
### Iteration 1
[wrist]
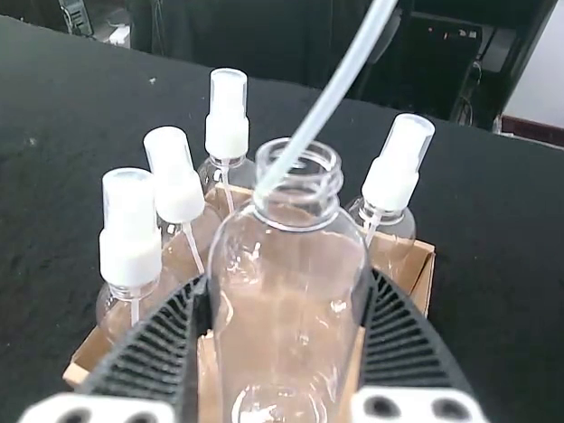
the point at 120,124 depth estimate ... 37.9 cm
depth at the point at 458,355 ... 25.2 cm

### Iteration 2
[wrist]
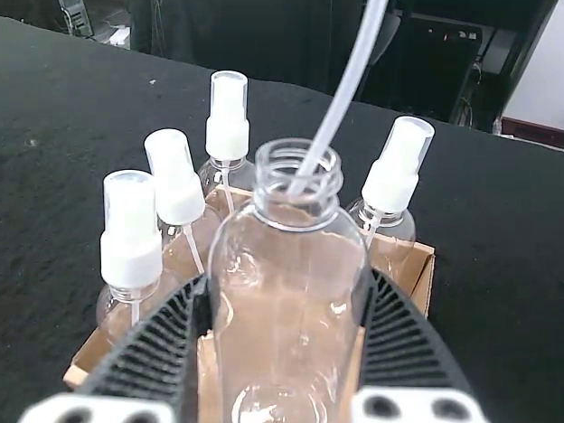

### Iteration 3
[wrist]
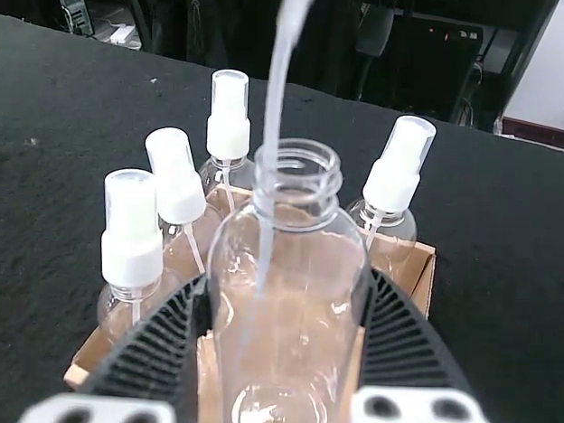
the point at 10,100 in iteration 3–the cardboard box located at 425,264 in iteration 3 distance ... 41.0 cm
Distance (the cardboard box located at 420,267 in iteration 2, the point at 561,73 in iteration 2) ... 150.6 cm

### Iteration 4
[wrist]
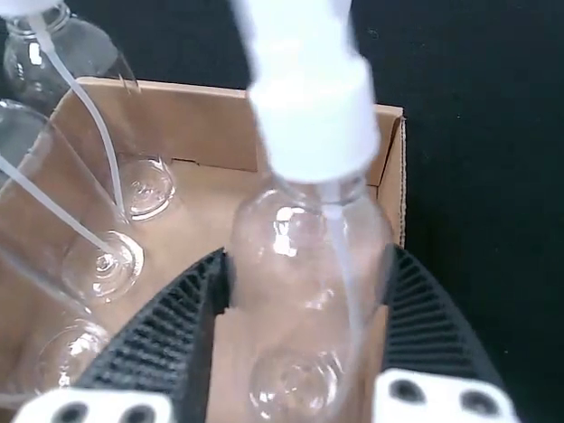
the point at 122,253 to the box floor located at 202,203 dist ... 4.6 cm
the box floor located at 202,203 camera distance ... 21.4 cm
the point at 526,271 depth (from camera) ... 18.6 cm
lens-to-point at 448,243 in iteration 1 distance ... 30.9 cm

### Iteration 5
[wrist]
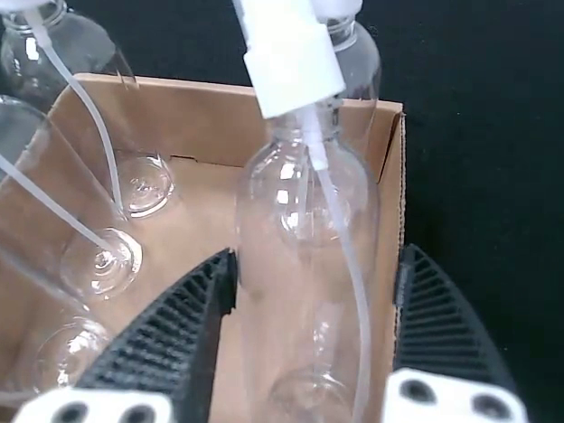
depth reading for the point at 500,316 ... 17.5 cm
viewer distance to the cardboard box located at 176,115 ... 19.9 cm
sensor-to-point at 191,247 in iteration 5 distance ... 20.0 cm
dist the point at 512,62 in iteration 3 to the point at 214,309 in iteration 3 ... 162.5 cm
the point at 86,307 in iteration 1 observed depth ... 26.0 cm
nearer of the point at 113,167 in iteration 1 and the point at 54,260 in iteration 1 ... the point at 54,260 in iteration 1
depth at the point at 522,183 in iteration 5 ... 20.9 cm
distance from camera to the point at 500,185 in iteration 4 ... 21.1 cm
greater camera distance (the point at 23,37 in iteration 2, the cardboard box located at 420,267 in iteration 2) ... the point at 23,37 in iteration 2
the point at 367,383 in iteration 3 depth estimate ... 8.6 cm
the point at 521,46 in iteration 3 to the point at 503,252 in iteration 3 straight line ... 138.0 cm
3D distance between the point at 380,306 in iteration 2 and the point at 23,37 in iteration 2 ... 56.1 cm
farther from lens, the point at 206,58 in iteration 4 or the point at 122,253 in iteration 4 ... the point at 206,58 in iteration 4
